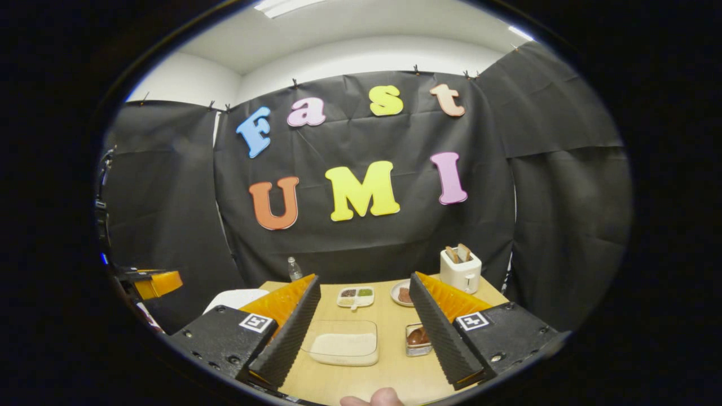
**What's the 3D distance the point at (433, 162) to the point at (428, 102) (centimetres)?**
46.4 centimetres.

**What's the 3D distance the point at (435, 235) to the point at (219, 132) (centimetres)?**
145.6 centimetres.

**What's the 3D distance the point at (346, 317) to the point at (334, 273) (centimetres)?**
36.0 centimetres.

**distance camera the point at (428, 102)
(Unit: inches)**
35.2 inches.

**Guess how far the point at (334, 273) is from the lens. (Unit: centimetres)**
92.0 centimetres.

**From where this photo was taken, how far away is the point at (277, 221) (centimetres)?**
92.8 centimetres.

